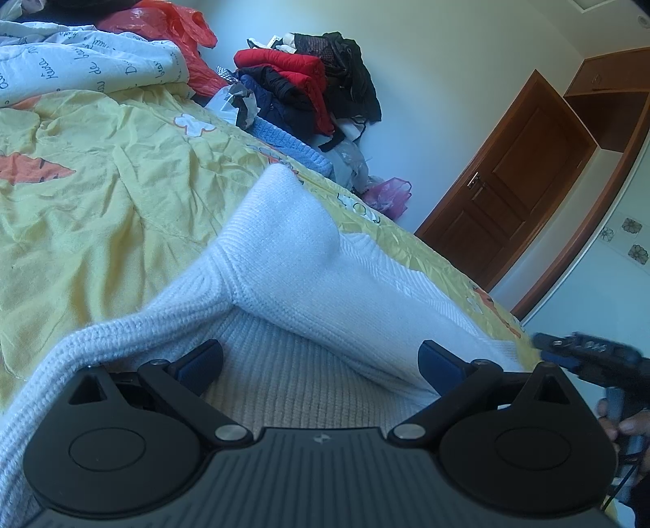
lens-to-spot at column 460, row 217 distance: 2.16 m
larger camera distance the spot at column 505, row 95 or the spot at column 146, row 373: The spot at column 505, row 95
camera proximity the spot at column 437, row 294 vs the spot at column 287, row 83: The spot at column 437, row 294
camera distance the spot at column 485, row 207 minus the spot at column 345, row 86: 0.54 m
